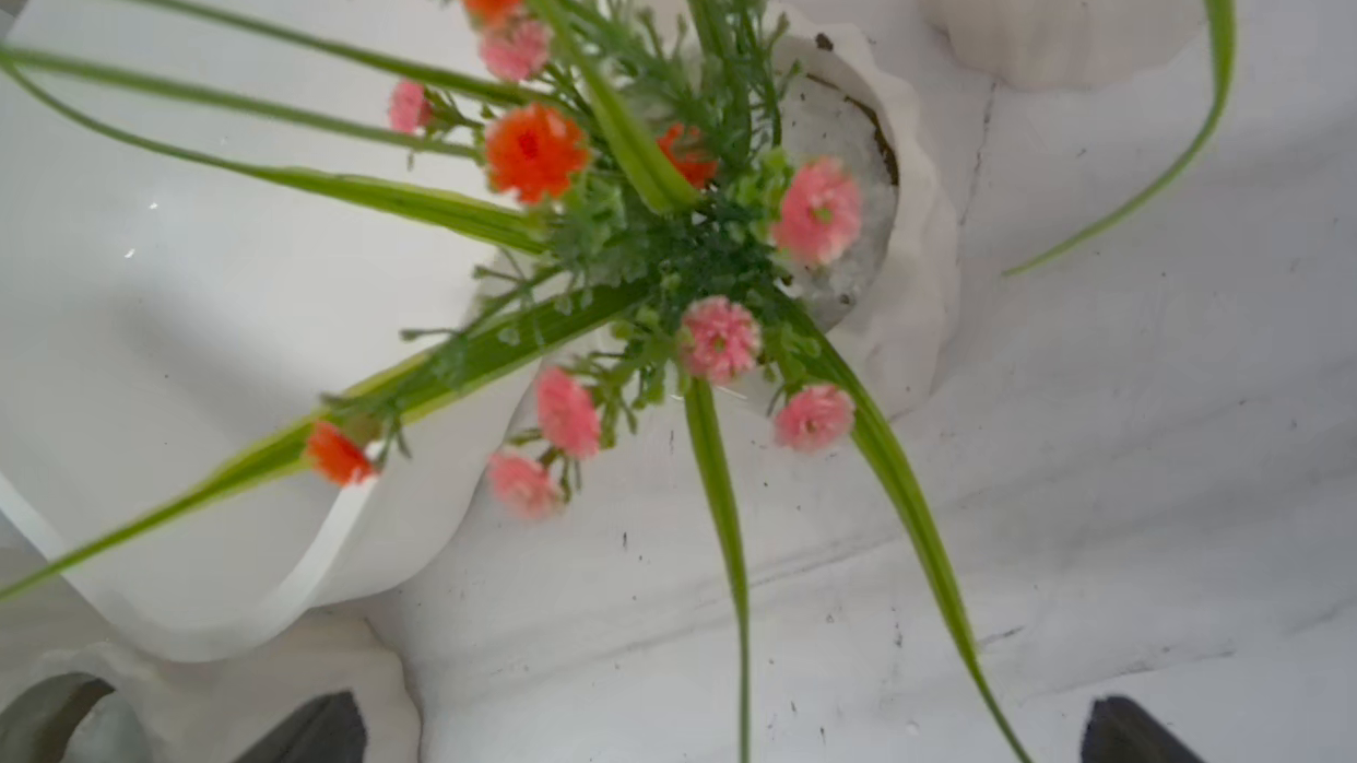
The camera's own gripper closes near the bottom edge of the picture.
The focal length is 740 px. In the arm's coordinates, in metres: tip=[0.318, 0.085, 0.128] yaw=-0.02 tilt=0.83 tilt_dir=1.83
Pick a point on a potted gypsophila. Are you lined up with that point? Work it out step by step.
Potted gypsophila: at (663, 224)
Spot straight below the gripper: (845, 659)
Gap right in the image: about -0.003 m
Gap up in the image: about 0.060 m
Image right, in the arm's axes = (cos(yaw), sin(yaw)) = (cos(-0.02), sin(-0.02)) = (1.000, -0.020)
Image up, in the arm's axes = (-sin(yaw), cos(yaw)) = (0.020, 1.000)
Move = gap right * image right + gap up * image up = -0.003 * (1.000, -0.020) + 0.060 * (0.020, 1.000) = (-0.002, 0.060) m
Target = tip + move = (0.318, 0.085) + (-0.002, 0.060) = (0.316, 0.145) m
Distance to move = sqrt((-0.002)^2 + 0.060^2) = 0.060 m
Lined up (within 0.02 m)? 0.060 >= 0.02, so no
